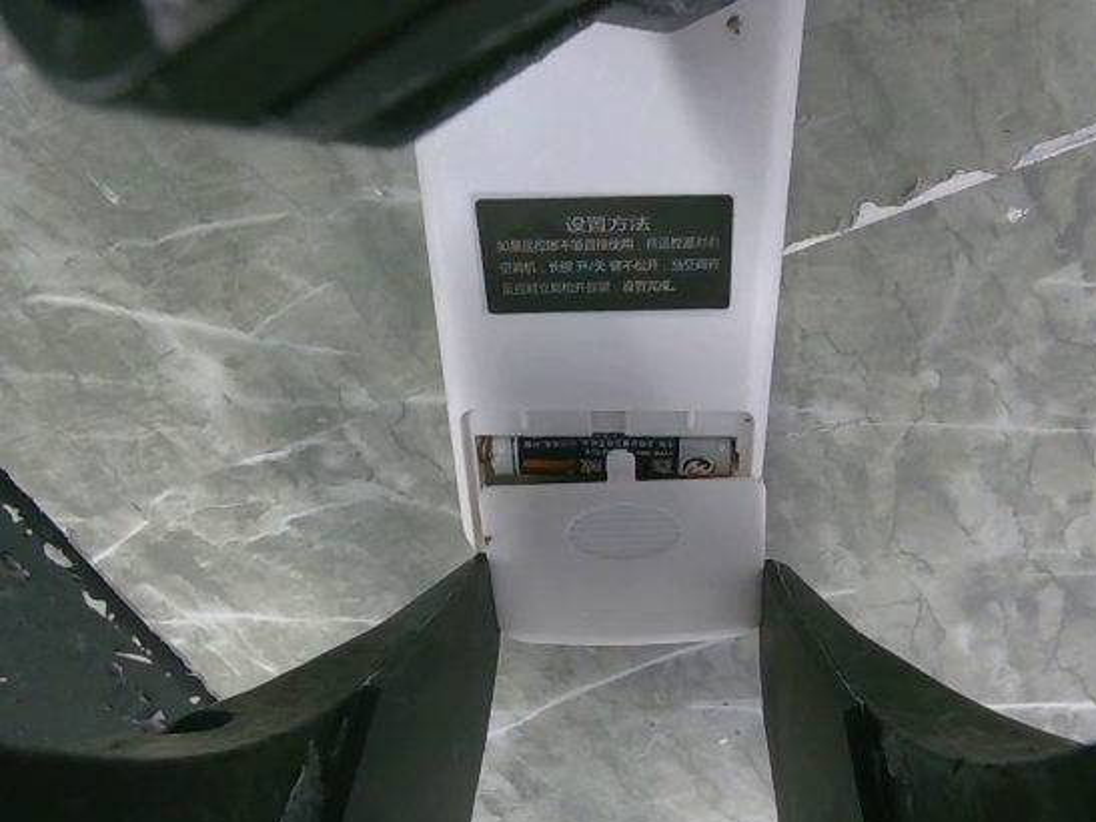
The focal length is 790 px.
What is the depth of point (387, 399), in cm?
14.7
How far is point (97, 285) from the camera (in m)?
0.14
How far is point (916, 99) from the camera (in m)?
0.12
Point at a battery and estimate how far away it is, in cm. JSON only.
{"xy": [531, 460], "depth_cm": 13.3}
